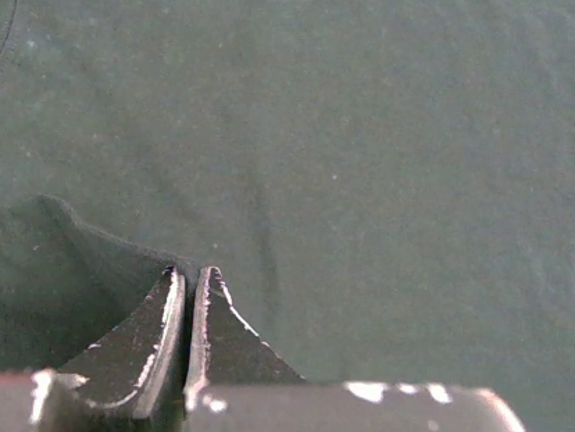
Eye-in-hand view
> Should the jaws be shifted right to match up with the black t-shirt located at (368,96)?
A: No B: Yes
B
